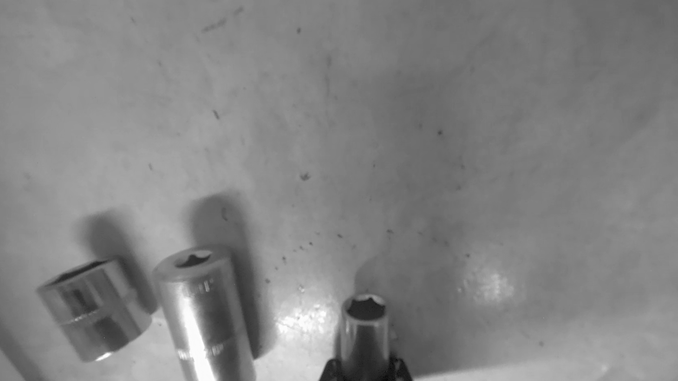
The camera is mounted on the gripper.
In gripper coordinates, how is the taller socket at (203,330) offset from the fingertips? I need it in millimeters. Roughly 44 mm left, 27 mm up and 7 mm back.
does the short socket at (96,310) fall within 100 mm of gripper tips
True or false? true
